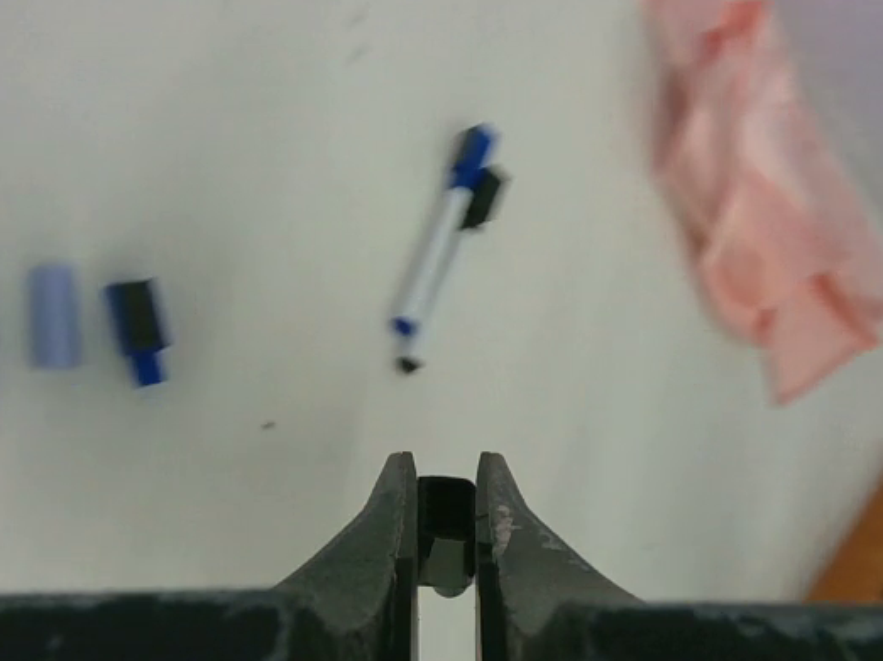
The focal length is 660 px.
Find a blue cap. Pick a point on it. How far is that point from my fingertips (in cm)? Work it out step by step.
Where the fingertips would meet: pixel (449, 468), depth: about 14.9 cm
Blue cap: pixel (53, 283), depth: about 19.1 cm
Ahead = object depth - fingertip depth = 19.1 - 14.9 = 4.2 cm
Right of the fingertips: about -11.6 cm
Down from the fingertips: about -4.8 cm
Total distance = sqrt(ahead^2 + right^2 + down^2) = sqrt(4.2^2 + (-11.6)^2 + (-4.8)^2) = 13.2 cm
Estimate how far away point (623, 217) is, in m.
0.38
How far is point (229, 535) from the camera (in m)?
0.23
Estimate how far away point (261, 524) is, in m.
0.23
